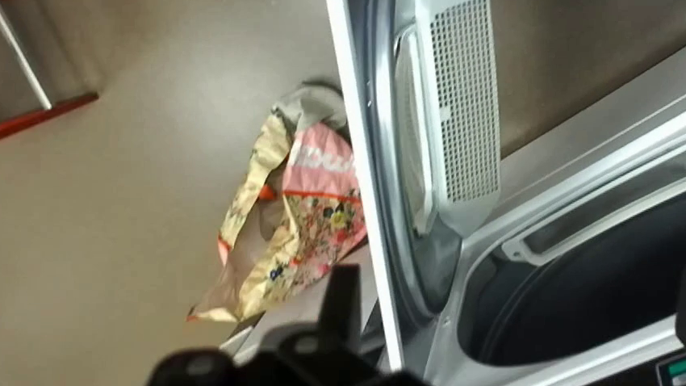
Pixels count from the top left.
### Work out how far the floral bag near (321, 227) is from the camera's viewpoint. Use m.
1.52 metres

### what depth is the surface at (255, 33) at
Use m.
1.47 metres

### Looking at this photo, what's the depth of the surface at (290, 62) (m)?
1.47 metres

### is the surface at (567, 89) closer than 1.7 metres to the camera
Reply YES or NO.
YES

### Can you estimate how far the floral bag near (321, 227) is from the surface at (501, 199) (m)?
0.55 metres

### For this image, is the surface at (501, 199) less than 2 metres away from the camera? Reply YES or NO.
YES

